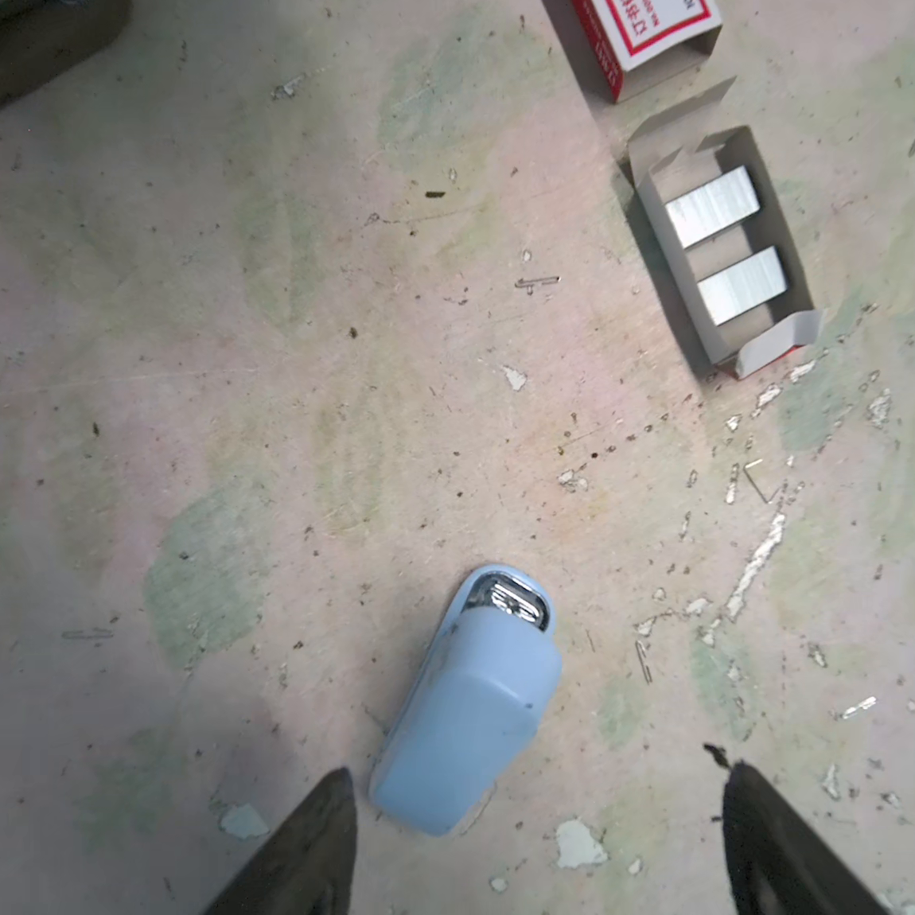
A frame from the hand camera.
Operator: To find the staples in a copy of this photo flipped top-to-bottom, should you look on the right or left?
Robot: right
Operator: Someone behind the camera has a finger on the blue stapler. Should I tell them to slide it left or right to reach the staples?
Robot: right
Operator: In OpenGL-style texture coordinates with v = 0 at the bottom of the image, which has the greater v, the staples or the blue stapler?
Robot: the staples
